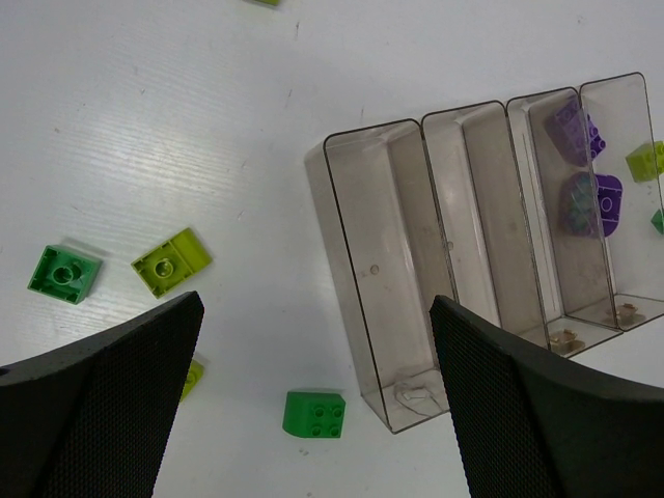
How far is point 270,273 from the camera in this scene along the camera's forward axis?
336 mm

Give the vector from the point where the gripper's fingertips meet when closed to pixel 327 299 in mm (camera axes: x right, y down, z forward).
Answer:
(3, 24, 202)

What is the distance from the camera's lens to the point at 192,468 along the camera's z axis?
32.6 centimetres

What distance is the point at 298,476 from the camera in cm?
35.3

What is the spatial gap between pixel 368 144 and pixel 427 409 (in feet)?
0.74

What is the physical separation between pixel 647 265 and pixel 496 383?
0.49m

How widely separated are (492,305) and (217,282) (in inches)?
10.35

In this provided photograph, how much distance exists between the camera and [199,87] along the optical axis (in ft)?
1.02

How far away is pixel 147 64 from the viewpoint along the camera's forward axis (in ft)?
0.98

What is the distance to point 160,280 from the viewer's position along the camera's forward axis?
11.67 inches

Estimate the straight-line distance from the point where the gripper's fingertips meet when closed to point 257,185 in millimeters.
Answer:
200

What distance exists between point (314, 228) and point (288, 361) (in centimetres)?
11.5

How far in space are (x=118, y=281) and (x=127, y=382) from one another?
0.23 metres

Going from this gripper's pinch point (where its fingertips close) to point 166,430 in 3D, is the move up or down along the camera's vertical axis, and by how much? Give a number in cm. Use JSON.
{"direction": "down", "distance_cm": 3.6}

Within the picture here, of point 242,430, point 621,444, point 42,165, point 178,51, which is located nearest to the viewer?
point 621,444

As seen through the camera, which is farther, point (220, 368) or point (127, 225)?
point (220, 368)

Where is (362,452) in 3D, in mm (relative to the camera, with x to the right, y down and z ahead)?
(29, 184, 369)

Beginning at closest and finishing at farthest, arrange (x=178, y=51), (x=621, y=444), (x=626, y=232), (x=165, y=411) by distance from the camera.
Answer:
1. (x=621, y=444)
2. (x=165, y=411)
3. (x=178, y=51)
4. (x=626, y=232)

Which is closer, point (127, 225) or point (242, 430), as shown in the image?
point (127, 225)

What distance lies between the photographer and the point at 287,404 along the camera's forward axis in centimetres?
34.2

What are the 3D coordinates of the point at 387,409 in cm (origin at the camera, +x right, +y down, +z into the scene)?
(4.7, 13.0, 33.3)

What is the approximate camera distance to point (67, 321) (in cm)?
29.4

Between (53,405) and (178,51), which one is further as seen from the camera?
(178,51)

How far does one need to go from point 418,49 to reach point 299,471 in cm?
38.8

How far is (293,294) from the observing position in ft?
1.12

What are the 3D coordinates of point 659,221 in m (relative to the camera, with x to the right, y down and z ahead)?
(0.375, -0.034, 0.458)

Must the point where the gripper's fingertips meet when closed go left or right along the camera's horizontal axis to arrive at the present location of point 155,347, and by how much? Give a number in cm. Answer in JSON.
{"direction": "left", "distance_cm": 4.3}
